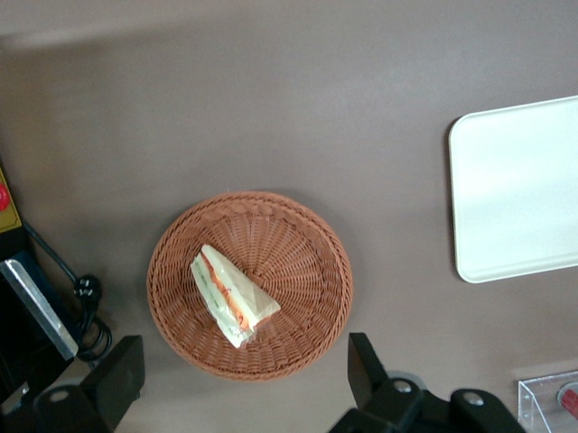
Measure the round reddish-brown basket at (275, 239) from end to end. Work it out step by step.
Real size ≈ 29.0 cm
Opposite edges: (147, 285), (351, 285)
Size in the image = 351 - 147 = 204 px
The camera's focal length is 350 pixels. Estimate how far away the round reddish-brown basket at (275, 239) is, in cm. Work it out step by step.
Depth = focal length * real size / size in the image = 350 * 29.0 / 204 = 49.8 cm
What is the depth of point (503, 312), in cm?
58.8
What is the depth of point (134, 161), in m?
0.51
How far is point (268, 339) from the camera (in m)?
0.56
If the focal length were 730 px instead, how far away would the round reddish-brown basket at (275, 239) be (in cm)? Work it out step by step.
Depth = focal length * real size / size in the image = 730 * 29.0 / 204 = 103.8 cm
